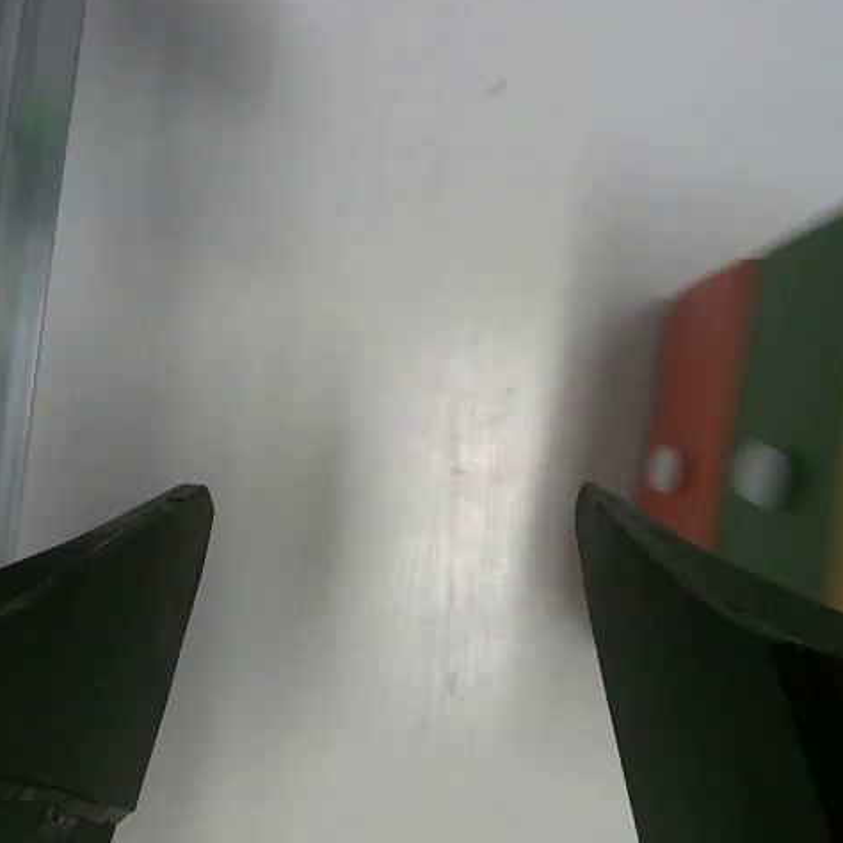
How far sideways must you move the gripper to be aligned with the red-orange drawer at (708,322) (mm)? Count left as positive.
-138
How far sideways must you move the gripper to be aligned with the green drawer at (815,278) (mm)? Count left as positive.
-150
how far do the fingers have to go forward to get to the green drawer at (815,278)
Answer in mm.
121
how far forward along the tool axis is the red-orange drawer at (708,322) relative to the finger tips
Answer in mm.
160
